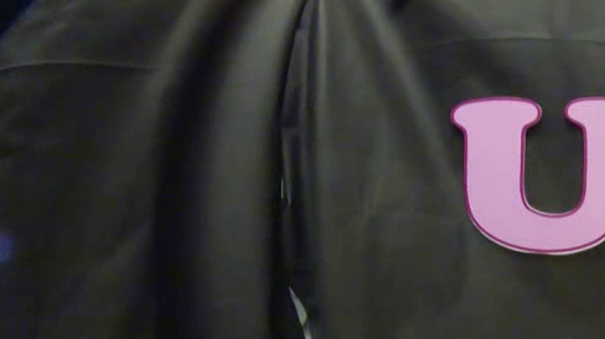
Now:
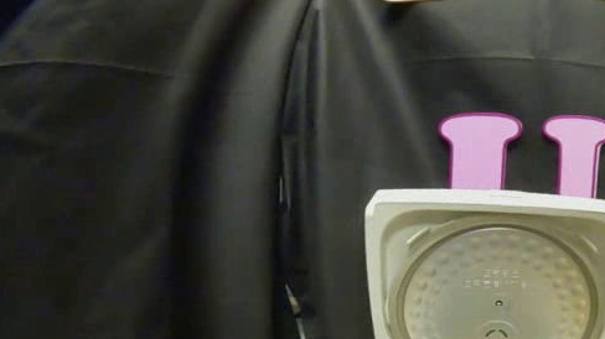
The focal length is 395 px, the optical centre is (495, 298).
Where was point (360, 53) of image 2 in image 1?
[364, 41]
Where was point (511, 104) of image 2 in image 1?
[529, 87]
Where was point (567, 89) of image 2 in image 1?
[589, 70]
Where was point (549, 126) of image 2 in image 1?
[572, 110]
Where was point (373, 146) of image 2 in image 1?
[380, 136]
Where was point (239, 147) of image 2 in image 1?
[234, 140]
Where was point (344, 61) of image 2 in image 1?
[346, 47]
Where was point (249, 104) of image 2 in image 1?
[245, 95]
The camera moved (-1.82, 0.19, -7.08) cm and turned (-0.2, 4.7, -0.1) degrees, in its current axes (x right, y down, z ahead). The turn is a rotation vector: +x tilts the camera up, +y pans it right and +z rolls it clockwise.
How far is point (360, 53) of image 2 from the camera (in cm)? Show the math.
In image 1: (364, 41)
Lens distortion: too large to triangulate
Depth by eye ≈ 56.9 cm
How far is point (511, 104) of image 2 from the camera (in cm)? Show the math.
In image 1: (529, 87)
Lens distortion: too large to triangulate
Depth by eye ≈ 62.0 cm
